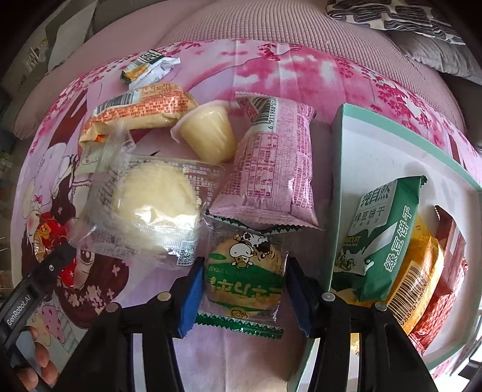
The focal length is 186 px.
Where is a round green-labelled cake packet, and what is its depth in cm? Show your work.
Pixel: (246, 277)
Opposite edges: (203, 274), (284, 281)
Apparent size = √((284 - 203)² + (281 - 274)²) = 81 px
True size ≈ 4.6 cm
Distance = focal length × true size / apparent size = 186 × 4.6 / 81 = 10.6 cm
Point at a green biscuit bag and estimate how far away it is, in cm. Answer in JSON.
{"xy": [383, 238], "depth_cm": 7.7}
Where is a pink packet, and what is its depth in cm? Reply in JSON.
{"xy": [272, 168], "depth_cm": 9.3}
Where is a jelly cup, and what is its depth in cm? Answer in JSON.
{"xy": [207, 132], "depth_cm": 11.3}
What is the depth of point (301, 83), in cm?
14.6
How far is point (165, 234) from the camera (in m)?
0.10
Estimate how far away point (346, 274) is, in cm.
9.8
